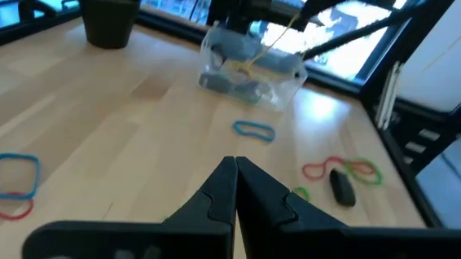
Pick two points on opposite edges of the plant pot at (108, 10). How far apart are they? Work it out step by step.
Physical size ≈ 9.4 cm
Edges: (82, 11), (133, 23)
Size in pixels = sqrt((133 - 82)^2 + (23 - 11)^2) = 52 px
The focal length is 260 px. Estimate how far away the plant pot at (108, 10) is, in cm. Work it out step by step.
Distance from the camera = focal length * physical size / size in pixels = 260 * 9.4 / 52 = 47.0 cm
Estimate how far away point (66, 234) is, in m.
0.035
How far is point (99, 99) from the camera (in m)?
0.399
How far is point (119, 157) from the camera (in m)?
0.320
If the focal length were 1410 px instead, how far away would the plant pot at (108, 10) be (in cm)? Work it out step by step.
Distance from the camera = focal length * physical size / size in pixels = 1410 * 9.4 / 52 = 254.9 cm
